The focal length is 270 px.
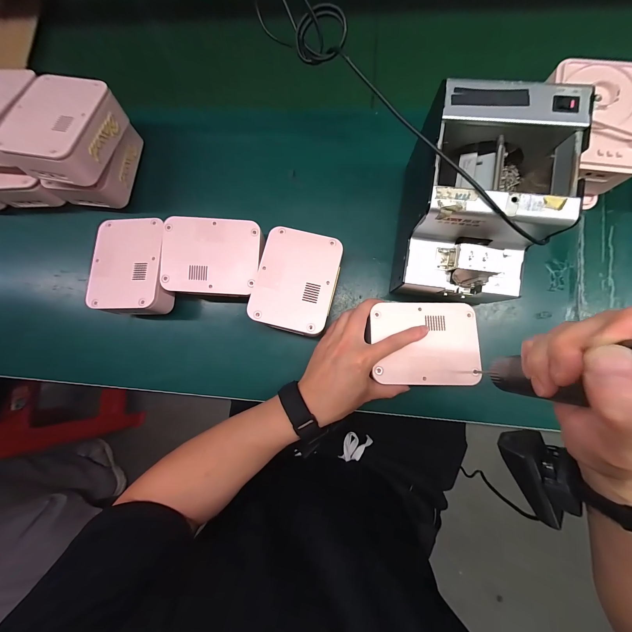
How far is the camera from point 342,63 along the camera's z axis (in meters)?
0.402

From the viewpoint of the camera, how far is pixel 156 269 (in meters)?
0.354

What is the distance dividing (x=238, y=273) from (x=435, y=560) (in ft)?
4.352

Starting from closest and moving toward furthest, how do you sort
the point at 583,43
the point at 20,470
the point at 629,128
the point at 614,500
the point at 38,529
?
the point at 614,500
the point at 629,128
the point at 583,43
the point at 38,529
the point at 20,470

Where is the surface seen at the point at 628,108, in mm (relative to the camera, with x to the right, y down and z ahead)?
(329, -219, 284)

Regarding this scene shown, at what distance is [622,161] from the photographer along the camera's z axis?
0.924 feet

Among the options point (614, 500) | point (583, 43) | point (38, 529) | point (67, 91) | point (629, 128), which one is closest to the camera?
point (614, 500)

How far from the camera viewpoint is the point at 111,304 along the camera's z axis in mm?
365

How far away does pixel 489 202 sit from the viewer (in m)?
0.234

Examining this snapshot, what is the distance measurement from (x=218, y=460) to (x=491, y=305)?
394 mm

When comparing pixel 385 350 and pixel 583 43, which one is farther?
pixel 583 43

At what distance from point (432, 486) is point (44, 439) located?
114.8cm

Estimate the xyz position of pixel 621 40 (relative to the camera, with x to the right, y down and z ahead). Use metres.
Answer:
(0.482, -0.434, 0.425)

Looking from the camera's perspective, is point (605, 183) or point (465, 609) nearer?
point (605, 183)

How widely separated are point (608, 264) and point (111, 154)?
678 millimetres

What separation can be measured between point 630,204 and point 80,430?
148.5cm

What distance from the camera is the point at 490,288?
293 mm

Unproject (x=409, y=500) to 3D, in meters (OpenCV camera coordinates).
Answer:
(0.149, 0.293, 0.427)

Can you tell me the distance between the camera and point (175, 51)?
697 millimetres

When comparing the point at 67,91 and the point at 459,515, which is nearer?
the point at 67,91

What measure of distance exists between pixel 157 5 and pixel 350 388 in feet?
3.125

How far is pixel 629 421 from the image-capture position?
0.382ft

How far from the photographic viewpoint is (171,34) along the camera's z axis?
670mm
